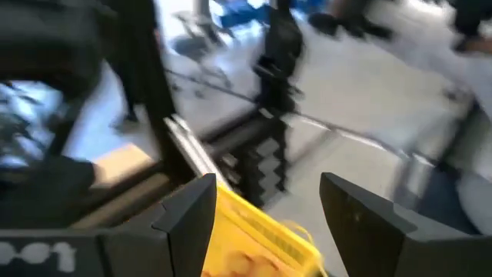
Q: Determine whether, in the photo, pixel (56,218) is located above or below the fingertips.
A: below
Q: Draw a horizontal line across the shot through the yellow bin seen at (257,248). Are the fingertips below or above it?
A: above
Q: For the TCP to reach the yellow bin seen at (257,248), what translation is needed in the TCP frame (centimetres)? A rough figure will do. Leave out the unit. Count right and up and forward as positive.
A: (0, -14, 11)
